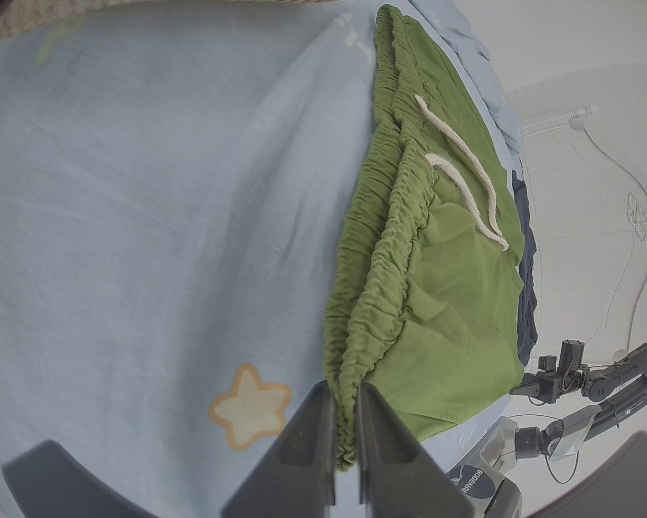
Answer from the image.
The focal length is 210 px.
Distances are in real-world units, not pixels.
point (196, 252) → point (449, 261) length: 13.8 cm
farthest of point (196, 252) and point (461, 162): point (461, 162)
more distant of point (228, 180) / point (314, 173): point (314, 173)
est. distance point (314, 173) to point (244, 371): 9.2 cm
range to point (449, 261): 12.6 cm
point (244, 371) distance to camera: 7.4 cm
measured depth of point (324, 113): 10.7 cm
